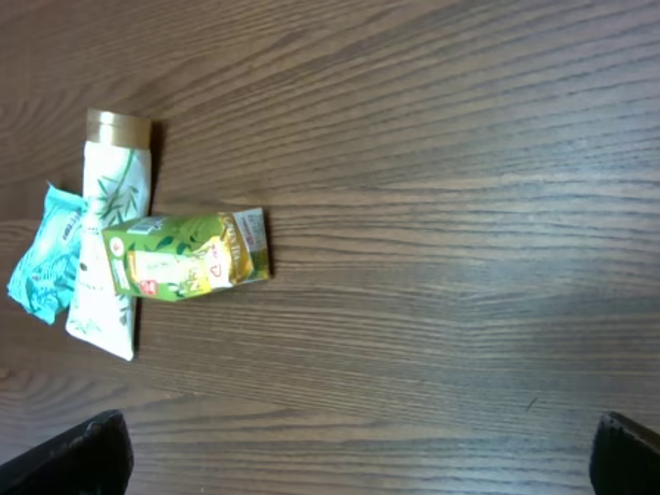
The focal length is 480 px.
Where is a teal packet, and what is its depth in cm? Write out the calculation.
Location: (40, 286)
Edges: (31, 312), (79, 196)
Apparent size = √((79 − 31)² + (312 − 196)²) = 126 px
Physical size ≈ 11.6 cm
Distance = focal length × physical size ÷ apparent size = 480 × 11.6 ÷ 126 = 44.2 cm
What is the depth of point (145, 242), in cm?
35.7
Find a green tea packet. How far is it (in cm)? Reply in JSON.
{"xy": [180, 257], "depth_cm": 34.4}
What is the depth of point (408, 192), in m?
0.321
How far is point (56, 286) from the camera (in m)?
0.434
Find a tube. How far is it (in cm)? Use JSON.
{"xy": [118, 167], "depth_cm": 39.0}
